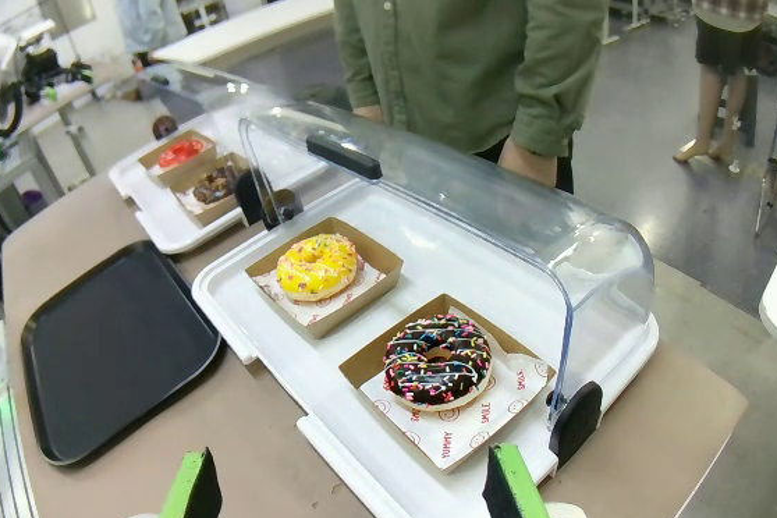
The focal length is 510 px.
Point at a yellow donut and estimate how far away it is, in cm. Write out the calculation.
Pixel: (319, 265)
Edges: (279, 280), (356, 255)
Apparent span = sqrt((356 - 279)^2 + (280 - 255)^2) = 81 px
Physical span: about 8.5 cm
Depth = focal length * physical span / apparent span = 510 * 8.5 / 81 = 53.5 cm
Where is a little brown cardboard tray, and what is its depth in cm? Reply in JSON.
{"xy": [322, 316], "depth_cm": 48.4}
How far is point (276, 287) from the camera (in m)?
0.559
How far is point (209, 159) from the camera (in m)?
0.824
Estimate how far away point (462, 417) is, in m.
0.404
